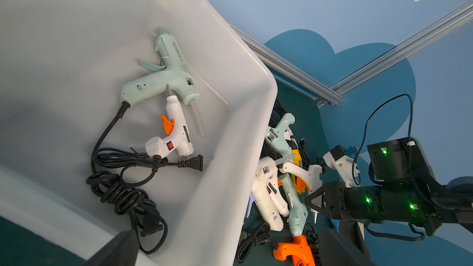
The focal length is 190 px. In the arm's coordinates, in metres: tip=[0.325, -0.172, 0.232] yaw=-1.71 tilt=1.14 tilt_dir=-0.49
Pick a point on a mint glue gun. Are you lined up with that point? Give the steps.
Mint glue gun: at (172, 73)
Going straight down, the gripper lands at: (131, 243)
Offset right in the image ~ -0.007 m (measured in the arm's xy plane; from this camera angle, the point appears right of the landing spot)
Offset up in the image ~ 0.243 m
Image right, in the arm's axes = (cos(yaw), sin(yaw)) = (cos(-1.71), sin(-1.71)) = (-0.139, -0.990)
Image up, in the arm's axes = (-sin(yaw), cos(yaw)) = (0.990, -0.139)
Move = offset right * image right + offset up * image up = -0.007 * (-0.139, -0.990) + 0.243 * (0.990, -0.139) = (0.242, -0.027) m
Target = tip + move = (0.325, -0.172) + (0.242, -0.027) = (0.567, -0.199) m
Length of the move = sqrt(0.242**2 + (-0.027)**2) = 0.244 m
Lined up (within 0.02 m)? 0.244 >= 0.02, so no
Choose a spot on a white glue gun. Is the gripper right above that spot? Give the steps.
White glue gun: at (160, 146)
Going straight down, the gripper lands at: (131, 243)
Offset right in the image ~ -0.003 m
Offset up in the image ~ 0.104 m
Image right, in the arm's axes = (cos(yaw), sin(yaw)) = (cos(-1.71), sin(-1.71)) = (-0.139, -0.990)
Image up, in the arm's axes = (-sin(yaw), cos(yaw)) = (0.990, -0.139)
Move = offset right * image right + offset up * image up = -0.003 * (-0.139, -0.990) + 0.104 * (0.990, -0.139) = (0.103, -0.011) m
Target = tip + move = (0.325, -0.172) + (0.103, -0.011) = (0.428, -0.183) m
Length of the move = sqrt(0.103**2 + (-0.011)**2) = 0.104 m
Lined up (within 0.02 m)? 0.104 >= 0.02, so no
